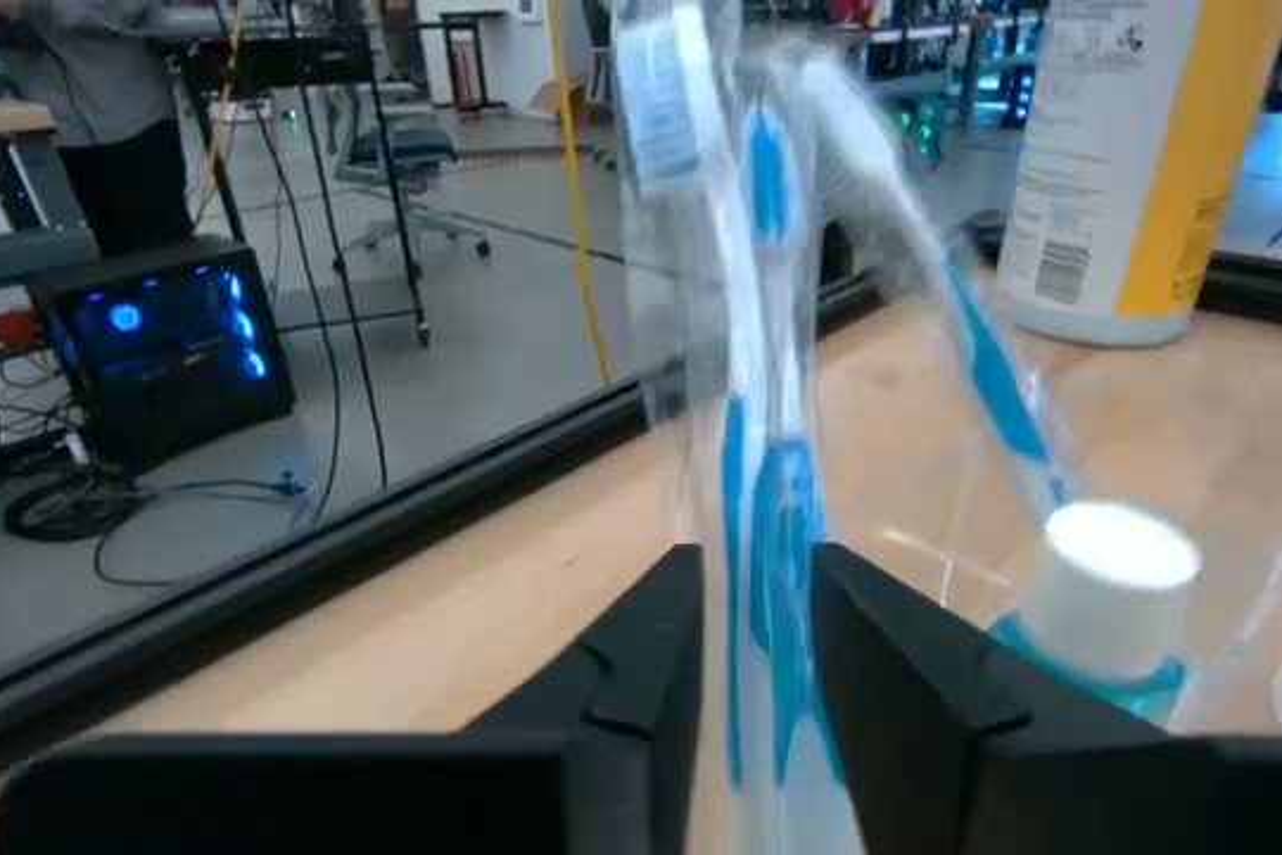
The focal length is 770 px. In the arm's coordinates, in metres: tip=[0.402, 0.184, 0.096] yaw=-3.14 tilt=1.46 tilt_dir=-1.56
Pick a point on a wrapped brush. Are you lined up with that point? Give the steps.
Wrapped brush: at (751, 452)
Spot straight below the gripper: (746, 687)
Offset right in the image: about 0.001 m
Offset up in the image: about 0.019 m
Image right, in the arm's axes = (cos(yaw), sin(yaw)) = (cos(-3.14), sin(-3.14)) = (-1.000, -0.002)
Image up, in the arm's axes = (-sin(yaw), cos(yaw)) = (0.002, -1.000)
Move = offset right * image right + offset up * image up = 0.001 * (-1.000, -0.002) + 0.019 * (0.002, -1.000) = (-0.001, -0.019) m
Goal = tip + move = (0.402, 0.184) + (-0.001, -0.019) = (0.401, 0.165) m
Length of the move = sqrt((-0.001)^2 + (-0.019)^2) = 0.019 m
Lined up (within 0.02 m)? 0.019 < 0.02, so yes
